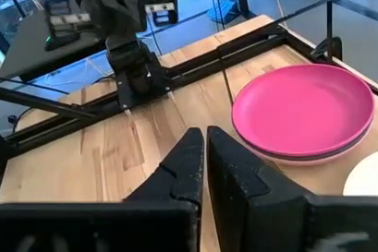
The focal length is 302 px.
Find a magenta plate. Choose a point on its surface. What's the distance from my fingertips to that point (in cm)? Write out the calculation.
Where the fingertips would meet: pixel (204, 140), depth ≈ 10.9 cm
Magenta plate: pixel (303, 106), depth ≈ 46.5 cm
Ahead = object depth − fingertip depth = 46.5 − 10.9 = 35.6 cm
Right of the fingertips ≈ 18.8 cm
Down from the fingertips ≈ 0.9 cm
Total distance = √(ahead² + right² + down²) = √(35.6² + 18.8² + 0.9²) = 40.3 cm
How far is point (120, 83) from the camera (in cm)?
78.2
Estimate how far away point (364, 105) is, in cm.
40.6
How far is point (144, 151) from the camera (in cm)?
59.6
